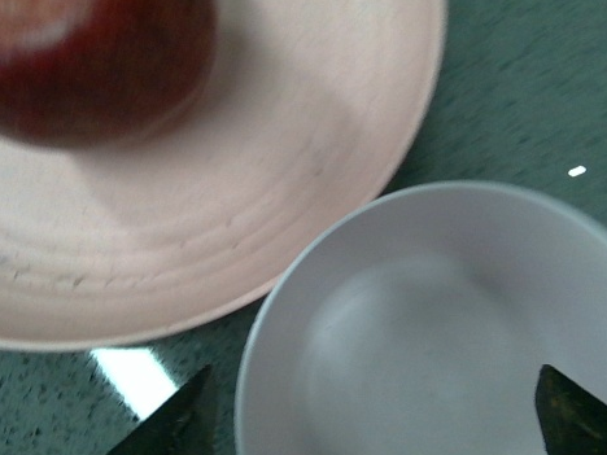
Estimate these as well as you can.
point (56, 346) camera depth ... 14.0cm
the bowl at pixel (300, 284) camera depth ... 13.2cm
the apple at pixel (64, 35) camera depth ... 11.9cm
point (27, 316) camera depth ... 15.6cm
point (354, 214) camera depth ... 12.5cm
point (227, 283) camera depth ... 15.9cm
